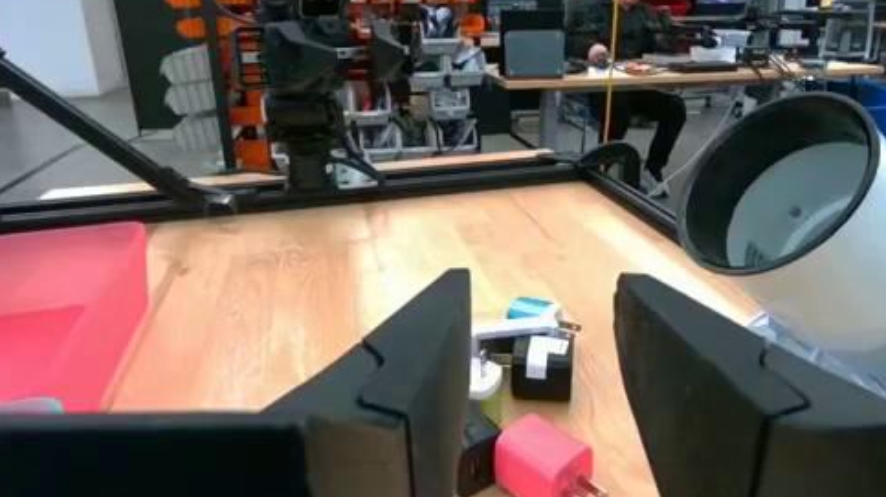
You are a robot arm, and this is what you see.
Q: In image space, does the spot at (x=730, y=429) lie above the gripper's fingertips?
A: no
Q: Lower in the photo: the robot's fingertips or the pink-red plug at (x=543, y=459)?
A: the pink-red plug at (x=543, y=459)
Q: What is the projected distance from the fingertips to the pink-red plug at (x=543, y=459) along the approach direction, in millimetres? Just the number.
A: 125
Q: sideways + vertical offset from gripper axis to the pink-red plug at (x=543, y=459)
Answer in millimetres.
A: 18 to the right; 165 down
